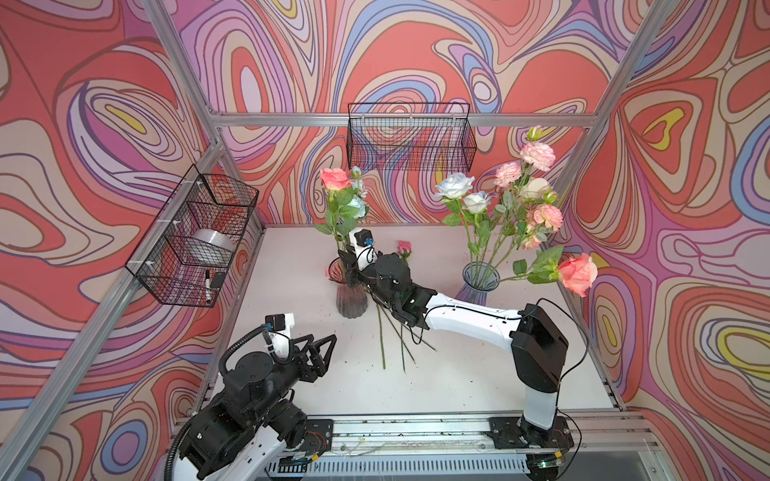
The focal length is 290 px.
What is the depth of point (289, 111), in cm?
92.1
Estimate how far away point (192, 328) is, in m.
0.842
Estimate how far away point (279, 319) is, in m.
0.556
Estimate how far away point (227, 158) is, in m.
0.989
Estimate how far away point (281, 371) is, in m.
0.550
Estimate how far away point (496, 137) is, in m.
1.006
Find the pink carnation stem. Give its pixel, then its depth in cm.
(514, 176), 69.9 cm
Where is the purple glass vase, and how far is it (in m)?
(479, 278), 0.846 m
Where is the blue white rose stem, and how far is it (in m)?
(475, 205), 0.744 m
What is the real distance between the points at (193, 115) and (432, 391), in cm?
104.9
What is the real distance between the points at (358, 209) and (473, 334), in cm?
40.9
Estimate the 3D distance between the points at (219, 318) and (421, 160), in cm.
88.4
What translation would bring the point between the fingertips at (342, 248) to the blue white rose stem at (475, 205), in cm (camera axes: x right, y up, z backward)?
33.7, 11.0, 1.4
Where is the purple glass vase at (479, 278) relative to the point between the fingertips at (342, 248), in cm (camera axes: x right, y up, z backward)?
38.1, -8.5, -8.7
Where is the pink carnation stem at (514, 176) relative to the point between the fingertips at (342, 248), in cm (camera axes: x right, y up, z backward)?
41.7, 17.2, 6.0
